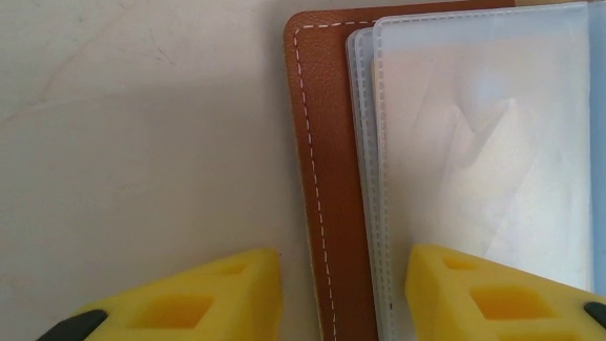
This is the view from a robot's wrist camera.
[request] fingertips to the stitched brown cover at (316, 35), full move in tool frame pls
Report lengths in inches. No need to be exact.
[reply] Should be 0 inches left, 2 inches up and 1 inch forward.
